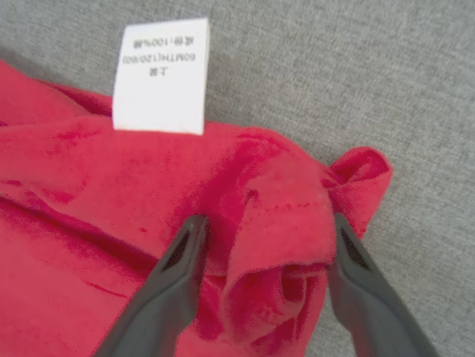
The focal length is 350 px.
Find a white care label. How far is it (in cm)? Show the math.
Location: (161, 77)
Endpoints: (157, 130), (164, 21)
Size in pixels = √((164 − 157)² + (130 − 21)²) = 109 px
Real size ≈ 3.2 cm
Distance = focal length × real size ÷ size in pixels = 350 × 3.2 ÷ 109 = 10.3 cm
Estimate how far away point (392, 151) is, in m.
0.119
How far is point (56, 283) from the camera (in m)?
0.143
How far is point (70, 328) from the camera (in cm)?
14.7
